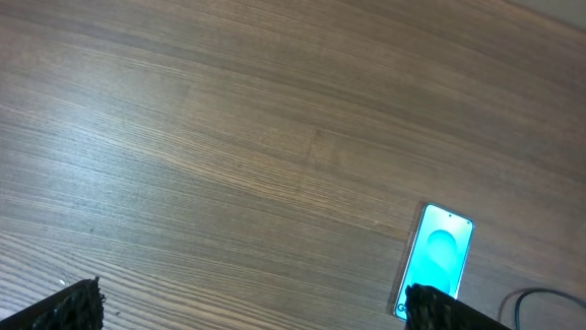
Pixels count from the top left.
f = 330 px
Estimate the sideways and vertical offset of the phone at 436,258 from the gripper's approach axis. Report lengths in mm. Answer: Move the gripper 216 mm right and 189 mm down.
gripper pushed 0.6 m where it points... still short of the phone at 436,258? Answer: no
